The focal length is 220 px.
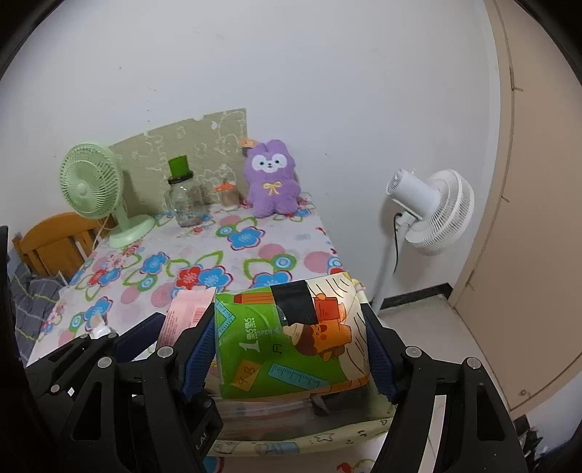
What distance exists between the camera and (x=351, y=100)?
54.1 cm

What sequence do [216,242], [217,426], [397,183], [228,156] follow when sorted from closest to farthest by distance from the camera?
1. [217,426]
2. [216,242]
3. [397,183]
4. [228,156]

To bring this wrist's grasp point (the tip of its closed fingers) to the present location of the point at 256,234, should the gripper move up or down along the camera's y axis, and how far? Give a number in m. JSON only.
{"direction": "up", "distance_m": 0.070}

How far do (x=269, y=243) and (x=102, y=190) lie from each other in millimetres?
439

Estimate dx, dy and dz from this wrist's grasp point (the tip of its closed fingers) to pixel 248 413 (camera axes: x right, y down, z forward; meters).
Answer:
(-0.038, 0.111, 0.032)

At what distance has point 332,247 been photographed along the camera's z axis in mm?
445

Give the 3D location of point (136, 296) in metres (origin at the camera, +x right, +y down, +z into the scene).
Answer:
(-0.298, 0.092, 0.356)

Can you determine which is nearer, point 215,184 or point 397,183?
point 397,183

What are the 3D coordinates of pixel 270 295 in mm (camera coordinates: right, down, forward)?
(-9, 22, 104)

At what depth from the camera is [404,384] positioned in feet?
0.196

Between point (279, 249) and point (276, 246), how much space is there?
0.048 feet

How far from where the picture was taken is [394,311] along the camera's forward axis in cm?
114.1

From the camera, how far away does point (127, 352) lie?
107 millimetres

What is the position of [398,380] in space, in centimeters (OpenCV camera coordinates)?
(3.9, 4.6, 6.3)

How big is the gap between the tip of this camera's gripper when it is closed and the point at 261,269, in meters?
0.278

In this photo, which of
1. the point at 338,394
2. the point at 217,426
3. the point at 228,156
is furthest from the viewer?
the point at 228,156

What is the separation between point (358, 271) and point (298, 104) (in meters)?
0.694

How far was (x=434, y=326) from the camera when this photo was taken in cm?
101.3

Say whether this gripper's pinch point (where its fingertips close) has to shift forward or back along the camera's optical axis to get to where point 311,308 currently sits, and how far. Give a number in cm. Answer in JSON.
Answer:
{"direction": "back", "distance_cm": 2.7}

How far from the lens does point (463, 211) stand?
1.501 feet

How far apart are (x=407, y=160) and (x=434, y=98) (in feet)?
0.906

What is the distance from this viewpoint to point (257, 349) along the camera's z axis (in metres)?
0.090

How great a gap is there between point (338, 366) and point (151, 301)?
378 mm

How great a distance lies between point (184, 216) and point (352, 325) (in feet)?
1.813

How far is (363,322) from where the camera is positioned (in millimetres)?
99

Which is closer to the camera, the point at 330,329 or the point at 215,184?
the point at 330,329
